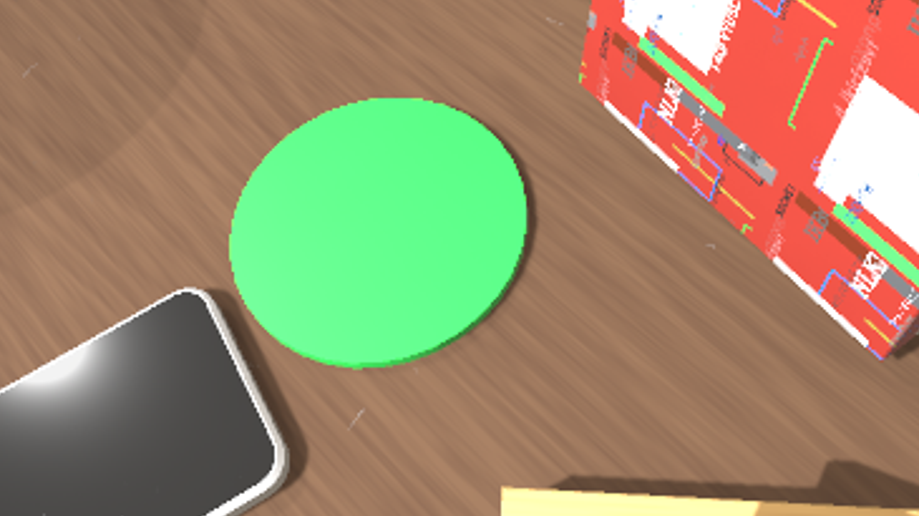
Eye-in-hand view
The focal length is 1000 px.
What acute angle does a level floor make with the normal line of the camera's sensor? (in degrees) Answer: 62 degrees
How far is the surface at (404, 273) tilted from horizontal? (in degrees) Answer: 0 degrees
